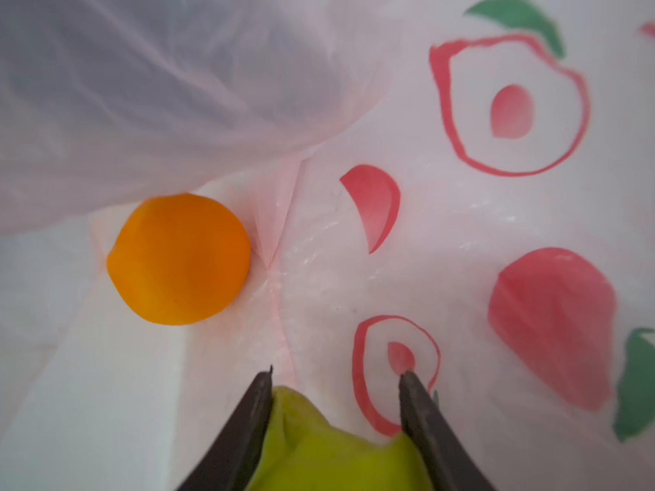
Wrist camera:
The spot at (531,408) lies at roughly 0.108 metres from the camera.
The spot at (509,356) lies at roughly 0.116 metres from the camera.
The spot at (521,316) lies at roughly 0.118 metres from the camera.
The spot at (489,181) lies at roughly 0.140 metres from the camera.
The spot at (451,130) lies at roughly 0.157 metres from the camera.
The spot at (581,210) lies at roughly 0.119 metres from the camera.
